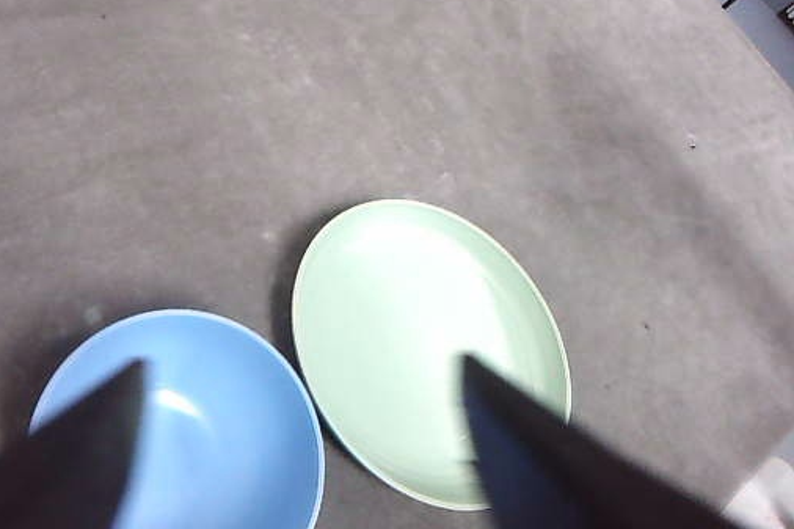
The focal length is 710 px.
The bowl at x=404, y=288 is how far from the camera (mm)?
approx. 482mm
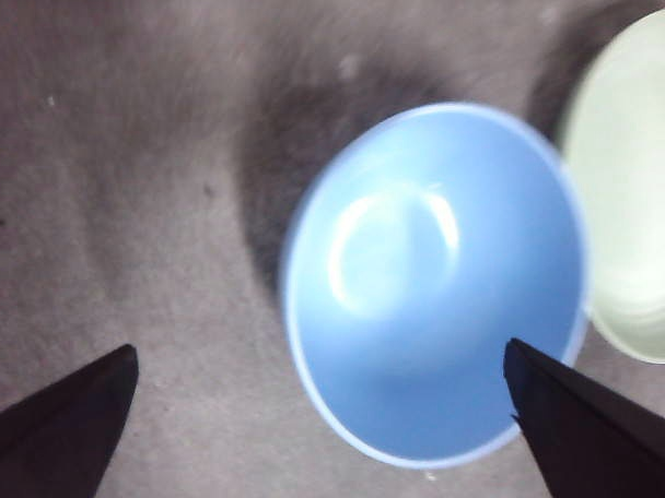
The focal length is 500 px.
The bowl at x=435, y=246 is how far from the camera (mm)?
approx. 239mm
